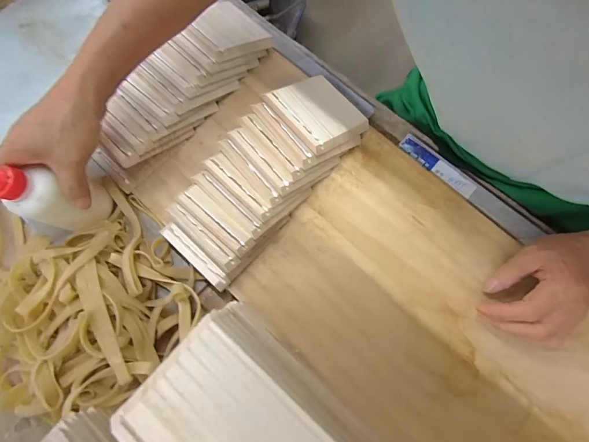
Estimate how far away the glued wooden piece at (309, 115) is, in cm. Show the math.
Endpoints: (263, 97), (368, 127)
Real size ≈ 12.7 cm
Apparent size = sqrt((368 - 263)^2 + (127 - 97)^2) = 109 px
Focal length ≈ 330 px
Distance = focal length * real size / apparent size = 330 * 12.7 / 109 = 38.4 cm
